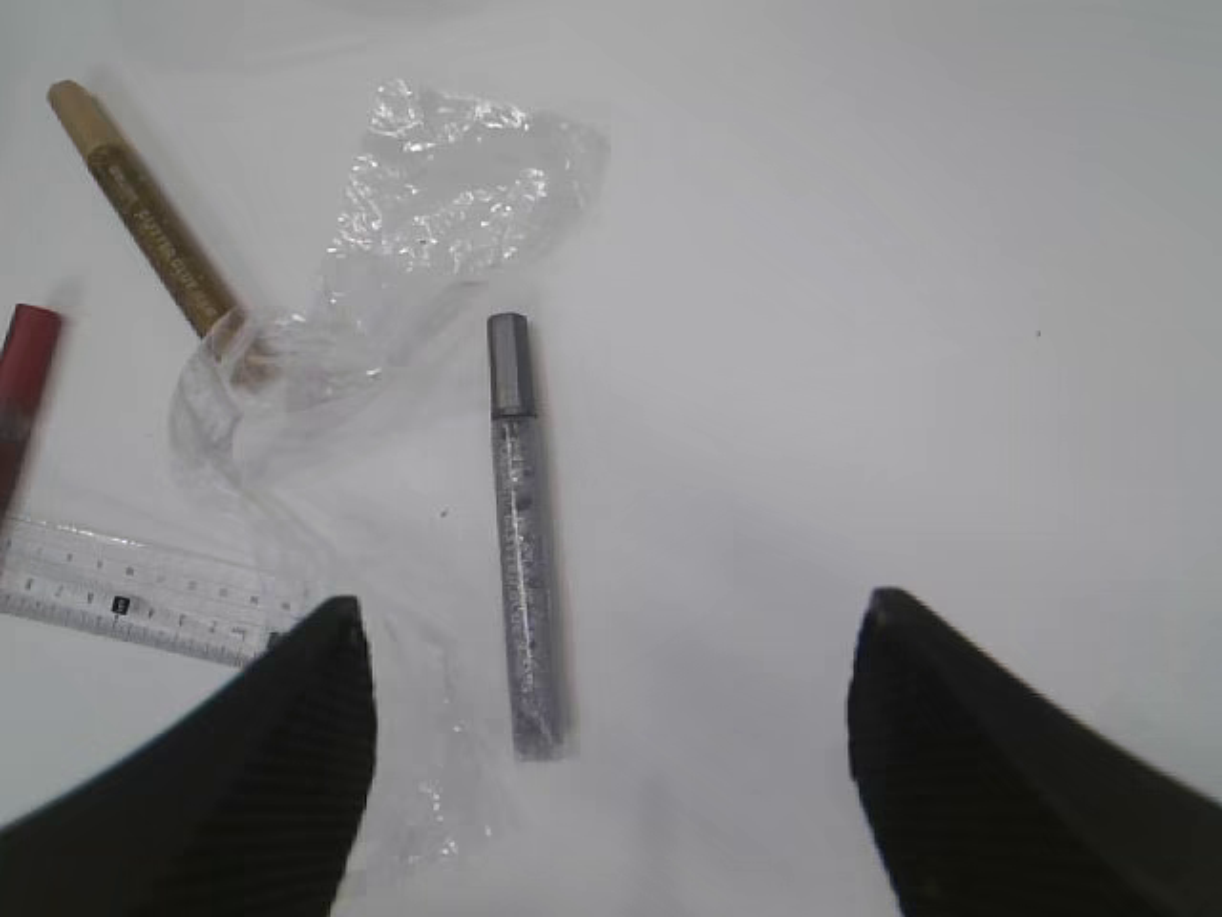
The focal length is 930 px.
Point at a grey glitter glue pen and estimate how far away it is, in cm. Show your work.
Pixel: (518, 516)
Endpoints: (510, 313), (544, 759)
Apparent span = sqrt((544 - 510)^2 + (759 - 313)^2) = 447 px
Physical span ≈ 12.8 cm
Distance = focal length * physical span / apparent span = 930 * 12.8 / 447 = 26.6 cm
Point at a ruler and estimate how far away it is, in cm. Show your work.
Pixel: (134, 593)
Endpoints: (139, 643), (164, 544)
Apparent span = sqrt((164 - 139)^2 + (643 - 544)^2) = 102 px
Physical span ≈ 3.0 cm
Distance = focal length * physical span / apparent span = 930 * 3.0 / 102 = 27.4 cm
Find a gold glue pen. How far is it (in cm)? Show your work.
Pixel: (144, 201)
Endpoints: (118, 217), (161, 188)
Apparent span = sqrt((161 - 118)^2 + (217 - 188)^2) = 52 px
Physical span ≈ 1.6 cm
Distance = focal length * physical span / apparent span = 930 * 1.6 / 52 = 28.6 cm
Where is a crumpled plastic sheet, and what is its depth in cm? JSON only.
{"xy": [411, 230], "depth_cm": 30.4}
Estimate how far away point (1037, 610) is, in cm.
25.6
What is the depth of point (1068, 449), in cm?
26.3
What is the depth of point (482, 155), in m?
0.305
